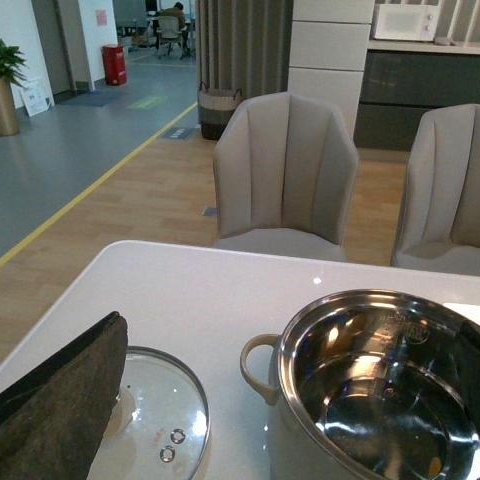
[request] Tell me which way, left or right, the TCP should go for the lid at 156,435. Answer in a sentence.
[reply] To grasp the lid at 156,435, the jaws have to slide left.
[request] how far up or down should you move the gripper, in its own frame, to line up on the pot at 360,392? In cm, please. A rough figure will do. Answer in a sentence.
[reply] The TCP, moving up or down in gripper coordinates to center on the pot at 360,392, needs to go 30 cm down.
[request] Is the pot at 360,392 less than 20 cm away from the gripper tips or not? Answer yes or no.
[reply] no
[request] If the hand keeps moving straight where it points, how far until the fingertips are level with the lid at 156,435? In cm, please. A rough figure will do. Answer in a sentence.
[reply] Measured along the approach axis, the fingertips are short of the lid at 156,435 by 19 cm.
